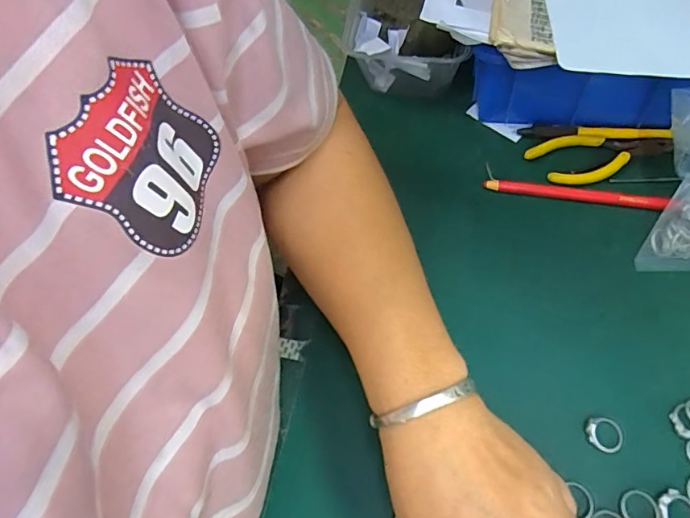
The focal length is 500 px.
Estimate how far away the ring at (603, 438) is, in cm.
29.4
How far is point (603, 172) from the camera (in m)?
0.40
